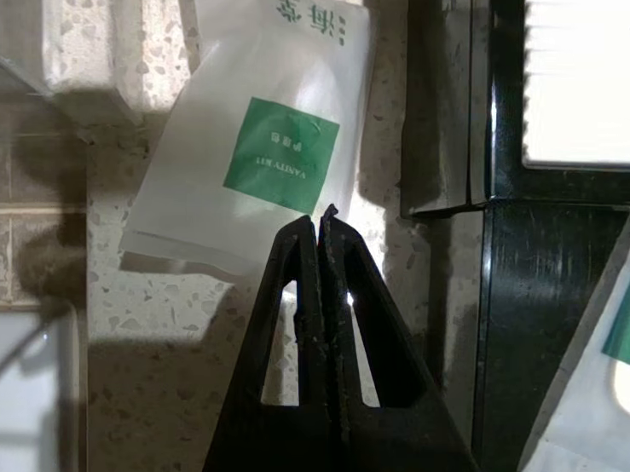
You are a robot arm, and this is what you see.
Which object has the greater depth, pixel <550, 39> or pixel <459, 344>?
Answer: Pixel <459, 344>
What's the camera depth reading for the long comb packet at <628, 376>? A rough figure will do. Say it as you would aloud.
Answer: One hundred seventy-five millimetres
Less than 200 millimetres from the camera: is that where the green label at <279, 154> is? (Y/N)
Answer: Y
